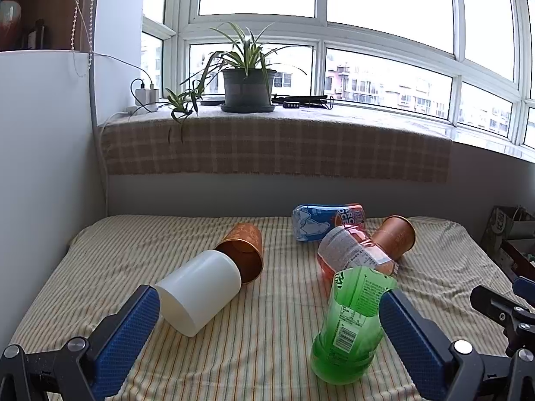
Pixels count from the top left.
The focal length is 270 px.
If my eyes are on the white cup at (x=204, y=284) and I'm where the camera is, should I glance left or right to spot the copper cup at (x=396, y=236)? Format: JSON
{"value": "right"}
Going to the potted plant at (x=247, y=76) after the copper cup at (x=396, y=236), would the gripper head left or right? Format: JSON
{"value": "left"}
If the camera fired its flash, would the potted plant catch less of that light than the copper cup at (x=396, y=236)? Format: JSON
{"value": "yes"}
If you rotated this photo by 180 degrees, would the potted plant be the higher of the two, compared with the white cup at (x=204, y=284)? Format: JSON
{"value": "no"}
